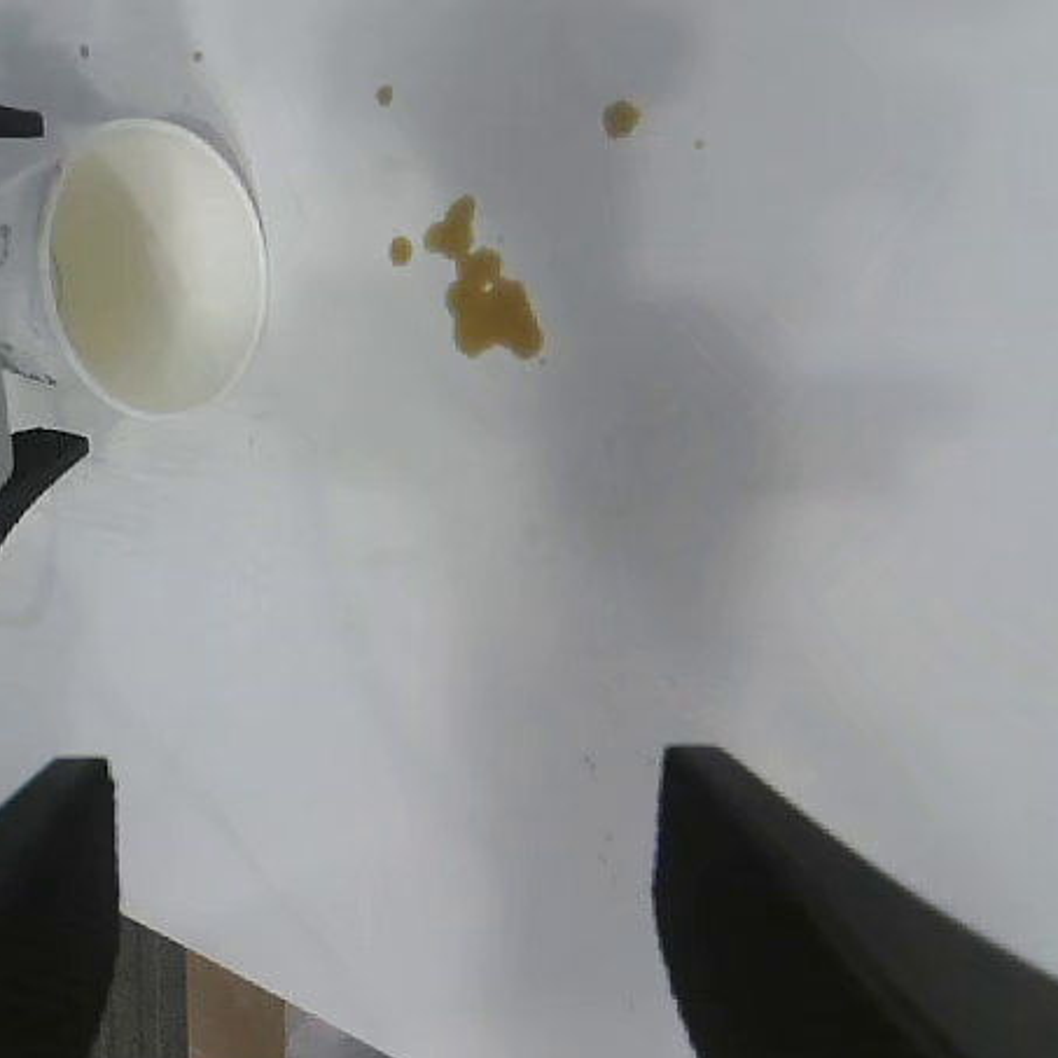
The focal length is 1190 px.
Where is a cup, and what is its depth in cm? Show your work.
Position in the image: (157, 269)
Edge pixels: (100, 128), (155, 415)
Size in pixels = √((155 - 100)² + (415 - 128)²) = 292 px
Actual size ≈ 10.0 cm
Depth = focal length · actual size / size in pixels = 1190 · 10.0 / 292 = 40.8 cm
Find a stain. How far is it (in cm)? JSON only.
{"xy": [484, 293], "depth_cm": 34.2}
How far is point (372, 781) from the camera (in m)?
0.376
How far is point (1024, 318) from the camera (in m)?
0.267
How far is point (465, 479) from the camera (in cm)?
35.0
